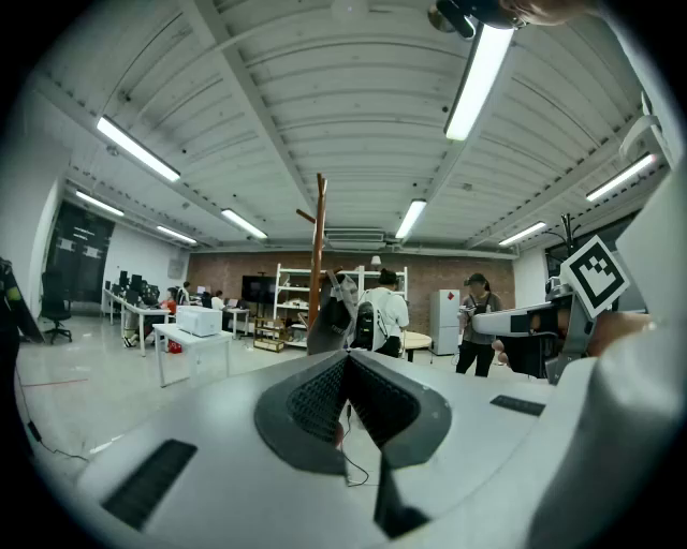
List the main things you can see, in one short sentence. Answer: I can see a gripper, a black-and-white square marker, ceiling lights, white tables, a white box, shelves, a wooden stand, an office chair and several people.
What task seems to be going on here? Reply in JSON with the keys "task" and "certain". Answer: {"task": "unclear; a gripper is held up in a large room with nothing clearly being grasped", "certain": false}
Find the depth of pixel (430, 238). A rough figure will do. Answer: 3.9 metres or so.
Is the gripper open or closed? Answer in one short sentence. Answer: The gripper's fingers are spread apart at the near end and come together at their far tips, so it looks closed or nearly closed.
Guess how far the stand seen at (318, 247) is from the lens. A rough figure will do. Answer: About 0.5 metres from the camera.
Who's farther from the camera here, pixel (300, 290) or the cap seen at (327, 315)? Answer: Farther: pixel (300, 290)
